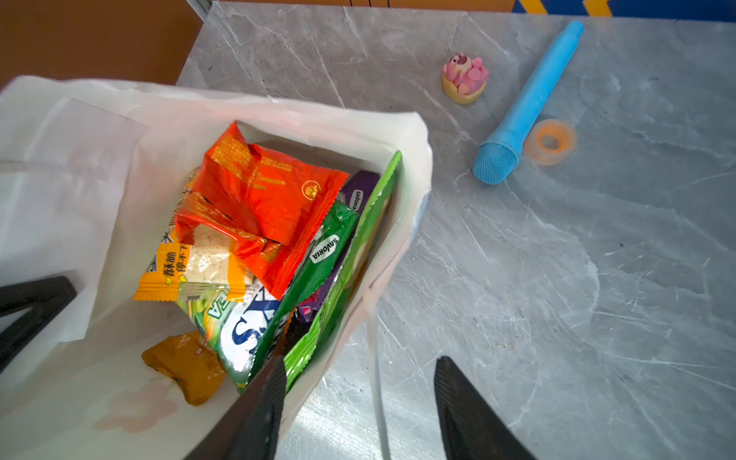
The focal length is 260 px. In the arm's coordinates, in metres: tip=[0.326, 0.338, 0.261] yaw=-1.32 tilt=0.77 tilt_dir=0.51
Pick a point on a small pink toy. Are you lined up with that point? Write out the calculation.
Small pink toy: pixel (466, 74)
Going straight down, the gripper lands at: (403, 319)
Gap right in the picture ≈ 0.101 m
Gap up in the picture ≈ 0.297 m
Picture right, in the arm's axes = (cos(yaw), sin(yaw)) = (cos(-1.32), sin(-1.32)) = (0.248, -0.969)
Picture up, in the arm's axes = (-sin(yaw), cos(yaw)) = (0.969, 0.248)
Move = gap right × picture right + gap up × picture up = 0.101 × (0.248, -0.969) + 0.297 × (0.969, 0.248) = (0.313, -0.024) m
Target = tip + move = (0.326, 0.338) + (0.313, -0.024) = (0.639, 0.314) m
Distance to move = √(0.313² + (-0.024)²) = 0.314 m
Lined up (within 0.02 m)? 0.314 ≥ 0.02, so no
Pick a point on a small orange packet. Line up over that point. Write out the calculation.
Small orange packet: pixel (262, 197)
Going straight down, the gripper lands at: (403, 319)
Gap right in the picture ≈ -0.068 m
Gap up in the picture ≈ 0.080 m
Picture right, in the arm's axes = (cos(yaw), sin(yaw)) = (cos(-1.32), sin(-1.32)) = (0.248, -0.969)
Picture up, in the arm's axes = (-sin(yaw), cos(yaw)) = (0.969, 0.248)
Move = gap right × picture right + gap up × picture up = -0.068 × (0.248, -0.969) + 0.080 × (0.969, 0.248) = (0.061, 0.086) m
Target = tip + move = (0.326, 0.338) + (0.061, 0.086) = (0.387, 0.424) m
Distance to move = √(0.061² + 0.086²) = 0.105 m
Already lined up (within 0.02 m)? 0.105 ≥ 0.02, so no
